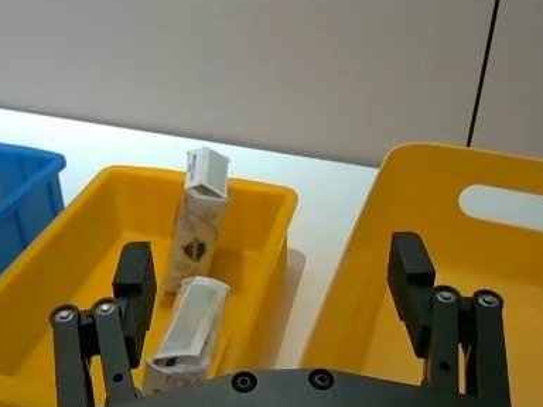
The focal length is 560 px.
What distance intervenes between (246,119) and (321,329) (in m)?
0.42

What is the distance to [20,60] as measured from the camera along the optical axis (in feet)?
2.36

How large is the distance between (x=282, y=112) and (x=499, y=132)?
24.1 centimetres

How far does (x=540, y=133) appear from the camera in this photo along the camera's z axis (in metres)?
0.59

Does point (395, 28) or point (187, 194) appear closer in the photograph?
point (187, 194)

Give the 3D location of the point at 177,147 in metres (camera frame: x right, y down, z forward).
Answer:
(-0.117, -0.070, 0.684)

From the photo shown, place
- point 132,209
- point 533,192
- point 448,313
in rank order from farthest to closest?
point 132,209, point 533,192, point 448,313

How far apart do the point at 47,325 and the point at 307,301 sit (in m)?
0.21

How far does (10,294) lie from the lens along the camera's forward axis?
0.38m

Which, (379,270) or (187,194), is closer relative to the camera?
(187,194)

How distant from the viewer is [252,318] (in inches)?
14.04

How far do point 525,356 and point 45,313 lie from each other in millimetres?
363

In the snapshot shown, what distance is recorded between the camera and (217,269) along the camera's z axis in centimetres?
49.4

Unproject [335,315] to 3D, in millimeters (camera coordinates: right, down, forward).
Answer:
(37, 65, 327)

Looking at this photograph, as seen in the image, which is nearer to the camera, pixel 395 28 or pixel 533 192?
pixel 533 192

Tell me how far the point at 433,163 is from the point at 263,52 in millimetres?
258

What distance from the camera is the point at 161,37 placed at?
2.117ft

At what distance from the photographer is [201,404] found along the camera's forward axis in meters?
0.12

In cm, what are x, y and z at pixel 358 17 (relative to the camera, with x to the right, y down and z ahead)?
(8.9, -19.1, 56.4)

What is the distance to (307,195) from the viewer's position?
23.83 inches

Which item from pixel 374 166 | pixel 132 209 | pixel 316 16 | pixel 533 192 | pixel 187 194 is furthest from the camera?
pixel 374 166

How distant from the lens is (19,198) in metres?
0.46

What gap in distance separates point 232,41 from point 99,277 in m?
0.31
